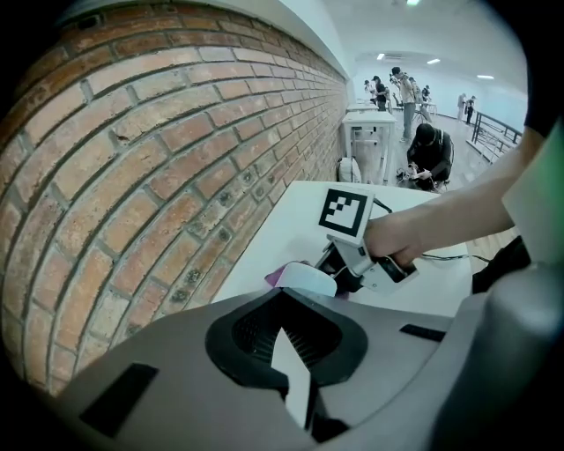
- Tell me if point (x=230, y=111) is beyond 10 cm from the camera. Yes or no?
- yes
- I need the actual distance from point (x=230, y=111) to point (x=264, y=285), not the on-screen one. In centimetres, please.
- About 45.1 cm, straight-line.
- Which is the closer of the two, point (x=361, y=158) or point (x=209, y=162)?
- That would be point (x=209, y=162).
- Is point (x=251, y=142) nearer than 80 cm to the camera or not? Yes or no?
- yes
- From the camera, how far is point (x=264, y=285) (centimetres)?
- 31.1 cm, roughly.
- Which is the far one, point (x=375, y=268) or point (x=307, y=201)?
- Point (x=307, y=201), by depth.
